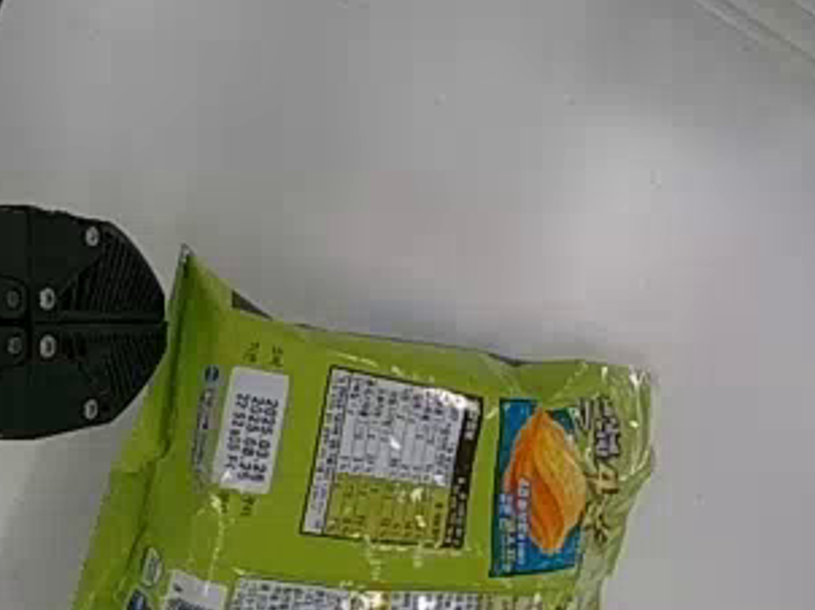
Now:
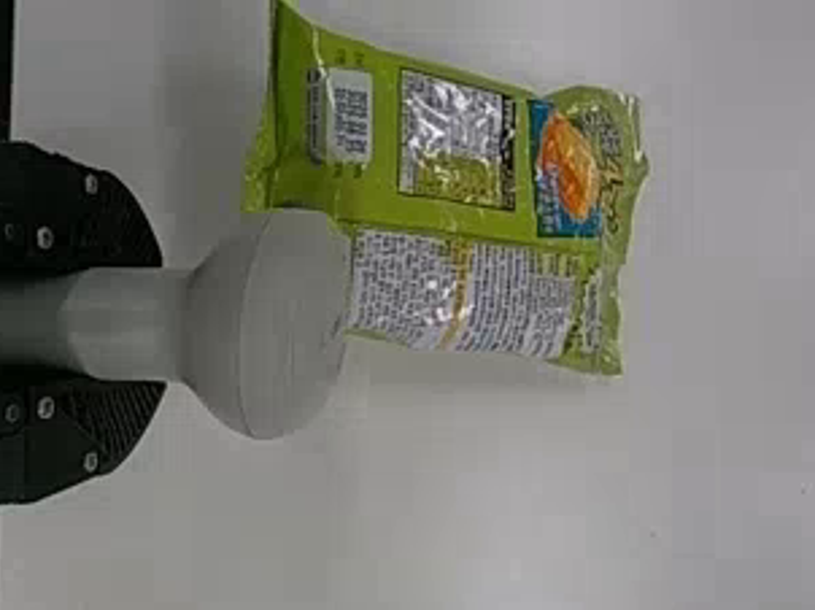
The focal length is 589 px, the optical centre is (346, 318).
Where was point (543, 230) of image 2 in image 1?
[499, 569]
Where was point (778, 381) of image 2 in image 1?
out of view
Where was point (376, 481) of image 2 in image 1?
out of view
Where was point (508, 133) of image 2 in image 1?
[469, 444]
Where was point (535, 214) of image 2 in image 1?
[490, 549]
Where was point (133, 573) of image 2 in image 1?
out of view
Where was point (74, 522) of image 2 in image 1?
out of view
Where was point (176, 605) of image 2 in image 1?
out of view
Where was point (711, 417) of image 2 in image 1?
out of view
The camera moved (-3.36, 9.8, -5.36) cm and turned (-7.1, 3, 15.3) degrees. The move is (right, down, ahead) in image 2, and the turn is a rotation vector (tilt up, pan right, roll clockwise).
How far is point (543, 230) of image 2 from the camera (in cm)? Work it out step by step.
In image 1: (499, 569)
Lens distortion: small
Without the rotation = (499, 569) rotated by (7.1, -3, -15.3) degrees = (510, 443)
Shift in y = 443 - 230 = 213 px
Pixels from centre = 443 - 318 = 125 px
Depth = (focal length * move down - pixels from centre * move ahead) / shift = (589 * 9.8 - 125 * (-5.36)) / 213 = (5772.2 - (-670)) / 213 = 6442.2 / 213 = 30.2 cm
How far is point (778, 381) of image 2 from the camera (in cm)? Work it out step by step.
In image 1: out of view, so can't triangulate
Depth by eye: about 42.7 cm
